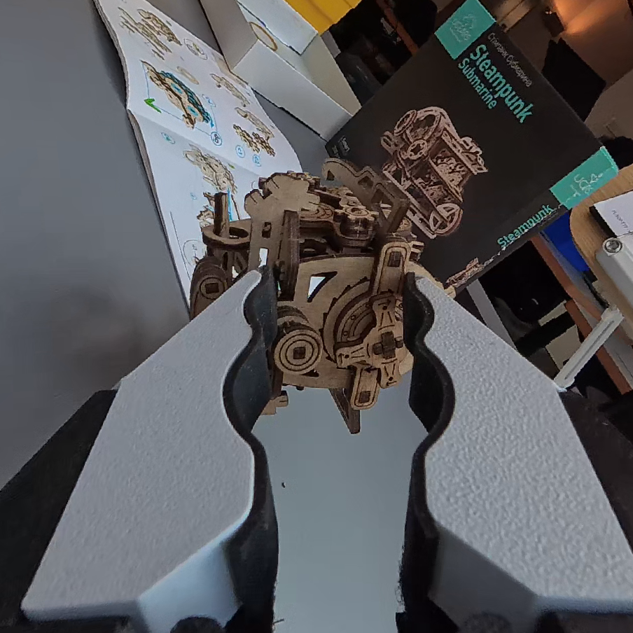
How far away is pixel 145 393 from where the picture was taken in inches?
3.75

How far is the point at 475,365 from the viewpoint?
98 mm

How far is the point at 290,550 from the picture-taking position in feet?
0.648

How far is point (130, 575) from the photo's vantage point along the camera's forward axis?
0.220 ft

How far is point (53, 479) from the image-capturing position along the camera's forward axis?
0.080 meters

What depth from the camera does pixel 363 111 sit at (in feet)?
1.615

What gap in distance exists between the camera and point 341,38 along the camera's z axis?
10.967 feet

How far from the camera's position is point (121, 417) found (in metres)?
0.090

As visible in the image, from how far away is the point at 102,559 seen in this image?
6.9 centimetres
